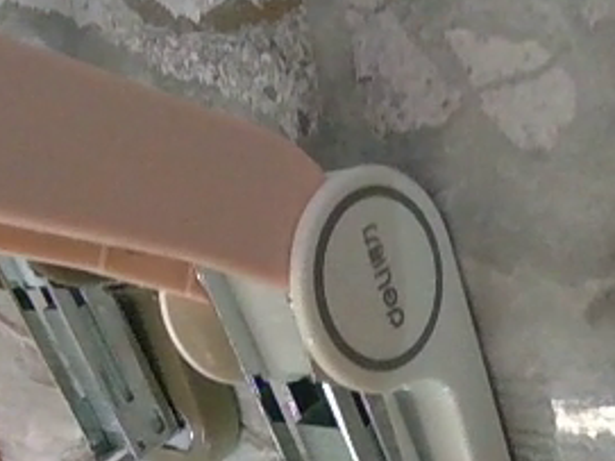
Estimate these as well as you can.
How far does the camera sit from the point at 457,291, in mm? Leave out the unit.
109
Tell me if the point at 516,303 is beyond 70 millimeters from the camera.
Yes.
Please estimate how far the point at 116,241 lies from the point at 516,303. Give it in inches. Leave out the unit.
2.0
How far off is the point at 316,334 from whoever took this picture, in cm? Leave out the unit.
9.4
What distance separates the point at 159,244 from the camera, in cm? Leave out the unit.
8.4
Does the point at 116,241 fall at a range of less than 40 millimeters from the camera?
No.
